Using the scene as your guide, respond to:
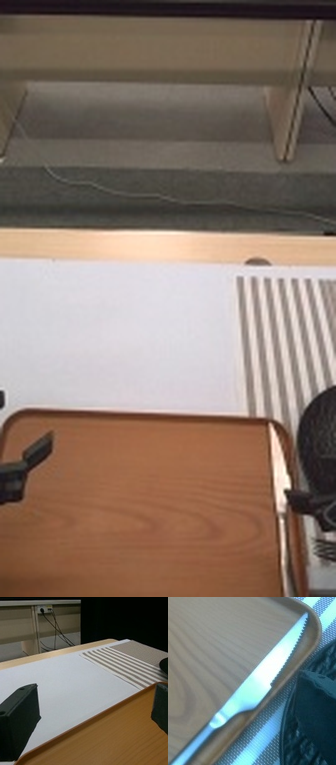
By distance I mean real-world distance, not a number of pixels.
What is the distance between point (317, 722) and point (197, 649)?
14.3 cm

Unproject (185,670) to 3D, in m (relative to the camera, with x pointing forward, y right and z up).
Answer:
(0.195, -0.062, 0.010)

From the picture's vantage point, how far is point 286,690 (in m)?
0.183

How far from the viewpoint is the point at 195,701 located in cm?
18.5

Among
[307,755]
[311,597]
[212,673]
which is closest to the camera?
[307,755]

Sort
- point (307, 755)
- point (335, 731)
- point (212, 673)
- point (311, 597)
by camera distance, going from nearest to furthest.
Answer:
point (335, 731)
point (307, 755)
point (212, 673)
point (311, 597)

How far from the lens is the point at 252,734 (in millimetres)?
178

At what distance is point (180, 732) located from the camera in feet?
0.579

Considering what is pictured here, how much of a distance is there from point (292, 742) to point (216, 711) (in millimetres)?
63

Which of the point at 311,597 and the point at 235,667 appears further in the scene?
the point at 311,597

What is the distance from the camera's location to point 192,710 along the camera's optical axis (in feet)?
0.598

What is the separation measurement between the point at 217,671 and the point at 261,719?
0.056 meters

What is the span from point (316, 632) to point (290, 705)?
7.0 centimetres

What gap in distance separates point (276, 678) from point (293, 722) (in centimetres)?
4.0

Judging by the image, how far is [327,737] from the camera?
85 millimetres

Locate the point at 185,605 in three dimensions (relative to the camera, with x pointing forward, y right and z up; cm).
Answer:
(22.1, -7.1, 8.1)

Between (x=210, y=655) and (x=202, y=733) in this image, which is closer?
(x=202, y=733)

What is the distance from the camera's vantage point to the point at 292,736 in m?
0.156

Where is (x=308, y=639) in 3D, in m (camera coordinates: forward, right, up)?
(0.193, 0.046, 0.035)

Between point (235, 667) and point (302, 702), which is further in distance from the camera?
point (235, 667)

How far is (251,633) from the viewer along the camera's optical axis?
206mm

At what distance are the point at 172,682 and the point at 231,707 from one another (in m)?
0.060

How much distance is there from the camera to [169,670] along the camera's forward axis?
0.195 meters
